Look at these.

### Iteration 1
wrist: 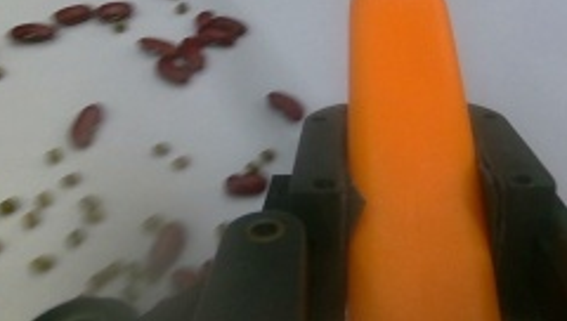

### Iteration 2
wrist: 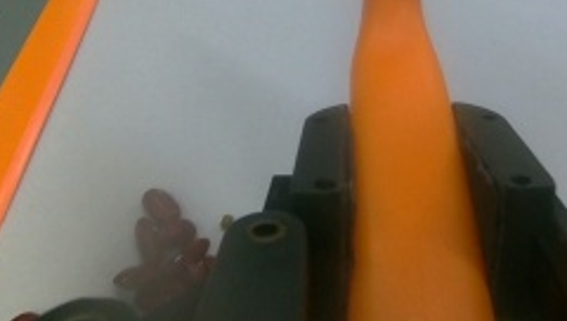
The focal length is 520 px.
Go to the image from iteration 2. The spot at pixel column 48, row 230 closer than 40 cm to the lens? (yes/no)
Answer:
yes
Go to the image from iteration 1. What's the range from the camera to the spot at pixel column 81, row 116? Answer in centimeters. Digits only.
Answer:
19.4
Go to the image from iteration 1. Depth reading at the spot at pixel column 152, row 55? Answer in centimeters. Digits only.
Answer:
21.2
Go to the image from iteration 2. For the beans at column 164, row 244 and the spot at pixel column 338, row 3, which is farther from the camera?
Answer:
spot at pixel column 338, row 3
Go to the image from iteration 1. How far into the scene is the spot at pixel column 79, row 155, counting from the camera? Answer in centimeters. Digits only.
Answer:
18.8
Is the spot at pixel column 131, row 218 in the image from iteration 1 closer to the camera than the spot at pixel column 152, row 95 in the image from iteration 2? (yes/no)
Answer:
yes
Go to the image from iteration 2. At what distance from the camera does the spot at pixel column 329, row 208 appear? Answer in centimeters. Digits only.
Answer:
7.7
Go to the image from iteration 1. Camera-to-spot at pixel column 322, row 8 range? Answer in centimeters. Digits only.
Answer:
23.0
